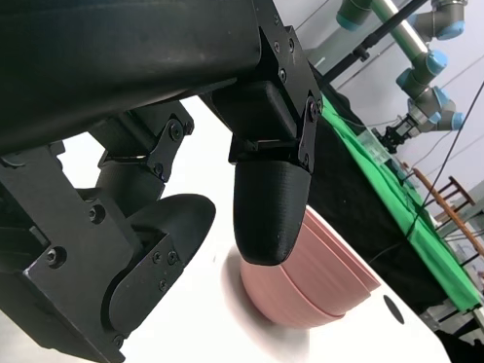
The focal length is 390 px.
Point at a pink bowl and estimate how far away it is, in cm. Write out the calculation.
Position in the image: (273, 292)
Endpoints: (241, 265), (316, 326)
Apparent size = √((316 − 241)² + (326 − 265)²) = 97 px
Real size ≈ 8.1 cm
Depth = focal length × real size ÷ apparent size = 390 × 8.1 ÷ 97 = 32.6 cm
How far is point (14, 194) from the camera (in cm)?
7.1
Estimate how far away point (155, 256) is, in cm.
10.7
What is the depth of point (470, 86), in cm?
211.2
